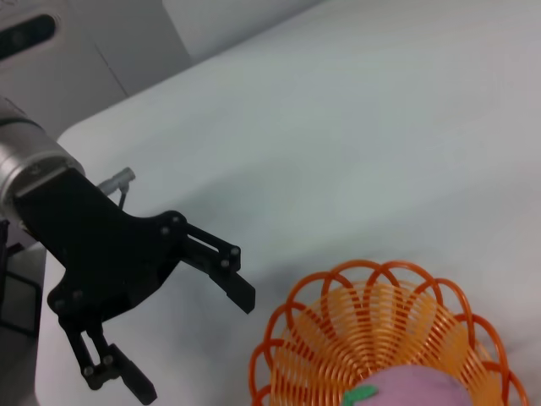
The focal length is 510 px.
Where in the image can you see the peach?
(423,392)

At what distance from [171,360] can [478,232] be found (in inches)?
8.96

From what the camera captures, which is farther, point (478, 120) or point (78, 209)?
point (478, 120)

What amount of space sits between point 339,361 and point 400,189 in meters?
0.16

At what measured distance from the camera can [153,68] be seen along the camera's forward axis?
994mm

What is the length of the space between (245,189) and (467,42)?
265 millimetres

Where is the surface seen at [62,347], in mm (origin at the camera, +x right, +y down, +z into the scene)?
(-166, 112, 404)

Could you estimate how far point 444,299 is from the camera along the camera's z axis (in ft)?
1.04

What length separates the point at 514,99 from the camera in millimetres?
427

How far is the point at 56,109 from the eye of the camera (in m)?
1.08

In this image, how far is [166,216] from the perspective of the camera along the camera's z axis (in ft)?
1.01

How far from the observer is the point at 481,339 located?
29.2 centimetres

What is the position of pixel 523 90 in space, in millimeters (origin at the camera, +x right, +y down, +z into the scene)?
(207, -95, 431)

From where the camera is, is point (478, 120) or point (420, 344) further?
point (478, 120)

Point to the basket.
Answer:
(372,331)

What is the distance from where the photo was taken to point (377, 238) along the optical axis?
0.37 m

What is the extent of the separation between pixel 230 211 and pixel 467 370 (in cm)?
25.0

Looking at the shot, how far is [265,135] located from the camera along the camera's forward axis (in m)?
0.52

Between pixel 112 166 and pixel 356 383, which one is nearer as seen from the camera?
pixel 356 383
